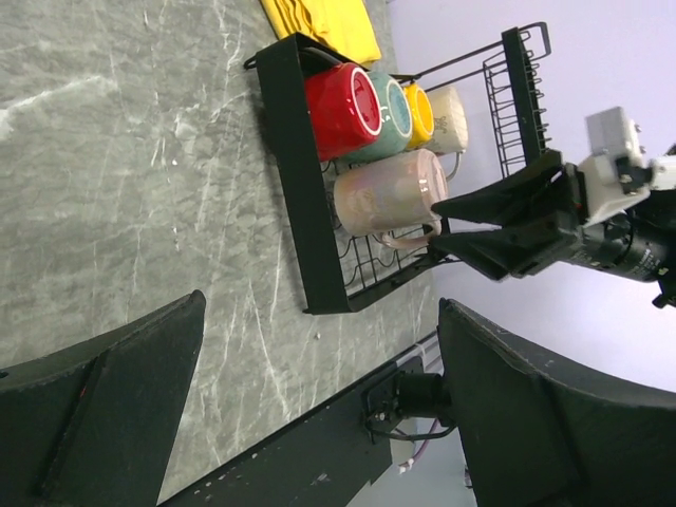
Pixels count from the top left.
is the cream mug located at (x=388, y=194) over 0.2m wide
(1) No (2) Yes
(1) No
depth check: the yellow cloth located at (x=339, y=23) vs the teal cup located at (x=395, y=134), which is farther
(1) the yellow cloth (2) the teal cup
(1) the yellow cloth
